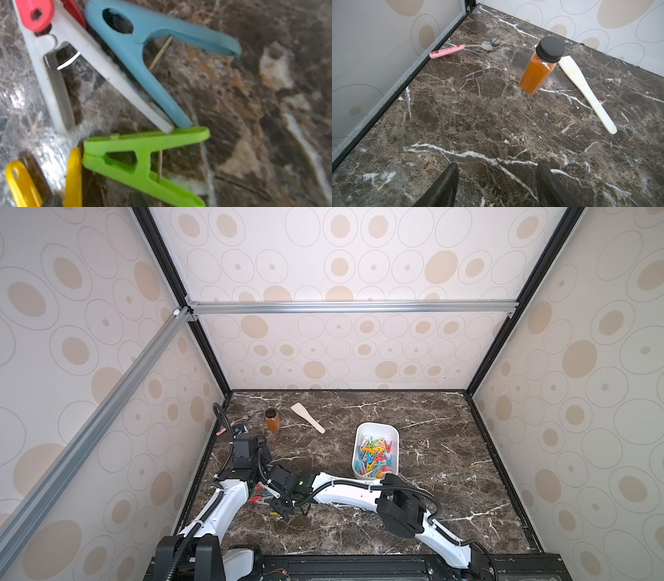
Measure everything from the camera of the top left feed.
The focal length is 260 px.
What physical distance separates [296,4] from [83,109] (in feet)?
0.307

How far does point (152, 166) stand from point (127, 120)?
0.067ft

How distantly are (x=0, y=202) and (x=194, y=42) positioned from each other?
105 mm

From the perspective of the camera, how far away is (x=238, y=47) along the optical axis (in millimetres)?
101

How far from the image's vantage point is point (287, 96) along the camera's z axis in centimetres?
12.0

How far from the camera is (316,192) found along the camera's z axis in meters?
0.125

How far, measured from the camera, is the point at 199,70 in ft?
0.375

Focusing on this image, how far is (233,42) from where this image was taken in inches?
3.94

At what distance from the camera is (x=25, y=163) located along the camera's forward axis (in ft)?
0.360

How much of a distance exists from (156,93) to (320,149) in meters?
0.067

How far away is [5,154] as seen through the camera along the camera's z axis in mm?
108

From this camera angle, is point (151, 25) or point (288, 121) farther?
point (288, 121)

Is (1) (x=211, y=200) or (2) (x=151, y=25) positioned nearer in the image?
(2) (x=151, y=25)

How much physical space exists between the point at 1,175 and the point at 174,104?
8.2 centimetres

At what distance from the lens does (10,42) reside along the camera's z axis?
0.102 m

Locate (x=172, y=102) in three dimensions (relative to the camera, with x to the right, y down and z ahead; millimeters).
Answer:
(1, -1, 102)

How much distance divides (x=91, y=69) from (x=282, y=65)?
75 millimetres

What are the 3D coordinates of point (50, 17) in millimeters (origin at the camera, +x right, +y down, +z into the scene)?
(-37, -26, 77)

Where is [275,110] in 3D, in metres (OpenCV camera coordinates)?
(0.040, 0.001, 0.120)

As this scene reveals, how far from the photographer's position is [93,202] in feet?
0.378
